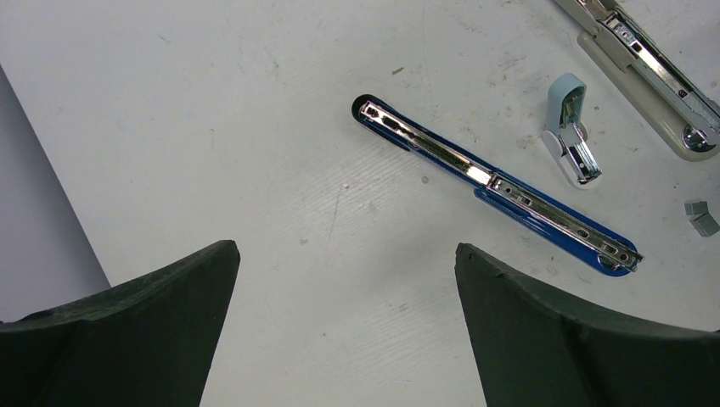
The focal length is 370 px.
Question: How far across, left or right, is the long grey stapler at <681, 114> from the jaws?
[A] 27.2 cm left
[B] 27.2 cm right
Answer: [B]

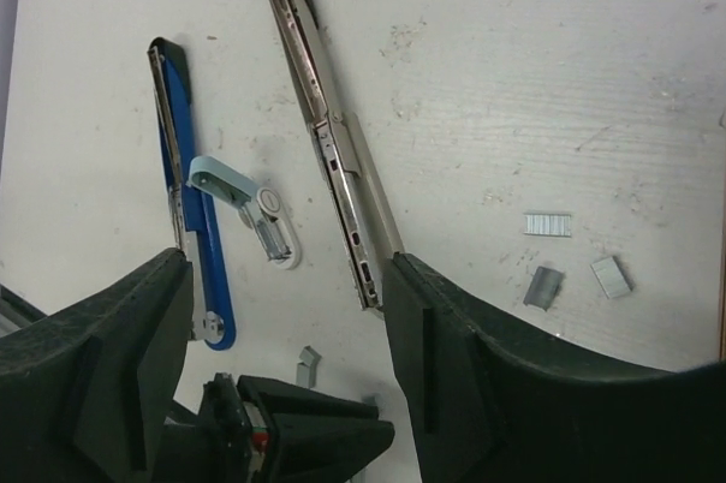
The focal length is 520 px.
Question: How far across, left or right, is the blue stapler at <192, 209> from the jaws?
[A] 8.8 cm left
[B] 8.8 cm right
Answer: [A]

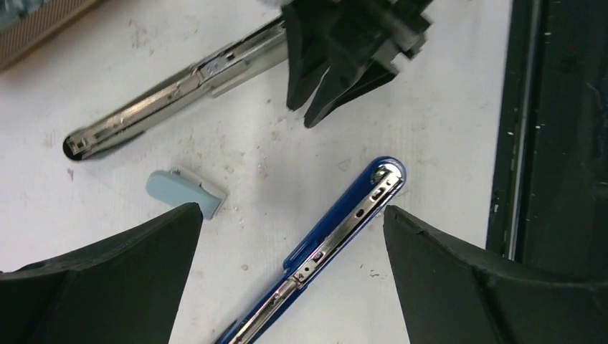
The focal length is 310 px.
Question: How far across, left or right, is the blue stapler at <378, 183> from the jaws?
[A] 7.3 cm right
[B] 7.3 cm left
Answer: [A]

